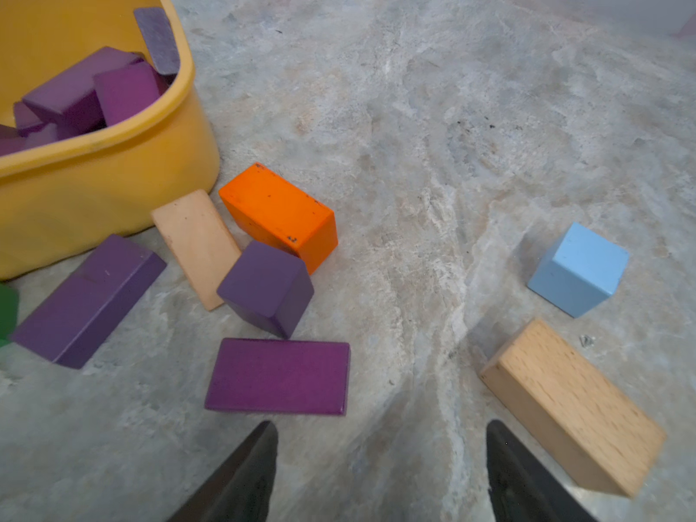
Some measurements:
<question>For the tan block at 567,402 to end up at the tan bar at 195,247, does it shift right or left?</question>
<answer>left</answer>
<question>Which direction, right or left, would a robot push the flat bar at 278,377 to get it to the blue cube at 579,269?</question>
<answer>right</answer>
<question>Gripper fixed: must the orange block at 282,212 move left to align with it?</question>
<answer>no</answer>
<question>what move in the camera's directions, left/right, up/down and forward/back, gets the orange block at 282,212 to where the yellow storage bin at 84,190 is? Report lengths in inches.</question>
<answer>3.4 inches left, 0.3 inches up and 0.6 inches back</answer>
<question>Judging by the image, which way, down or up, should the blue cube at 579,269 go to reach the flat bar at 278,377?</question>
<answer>down</answer>
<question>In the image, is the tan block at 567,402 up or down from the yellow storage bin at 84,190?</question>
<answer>down</answer>
